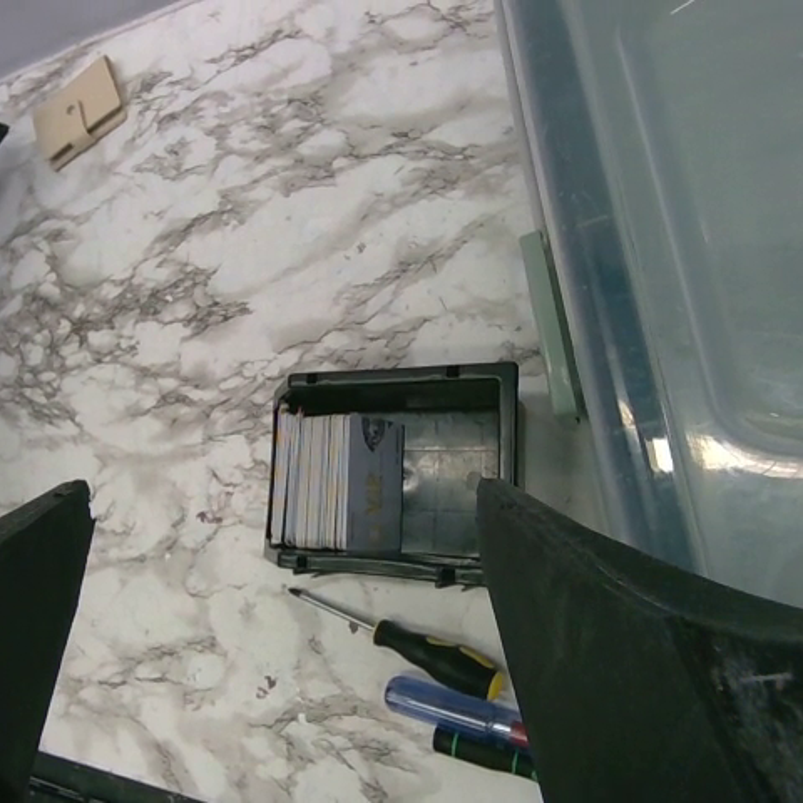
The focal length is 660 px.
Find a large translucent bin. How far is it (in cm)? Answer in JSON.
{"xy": [703, 251], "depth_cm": 20.8}
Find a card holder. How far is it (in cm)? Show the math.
Pixel: (393, 378)
Opposite edges: (392, 368), (392, 576)
Span in the image = 576 - 368 = 208 px
Physical span: about 11.8 cm
Distance from the camera = focal length * physical span / span in the image = 660 * 11.8 / 208 = 37.4 cm
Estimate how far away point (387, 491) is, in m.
0.438
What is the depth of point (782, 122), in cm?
20.9
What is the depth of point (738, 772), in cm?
6.2
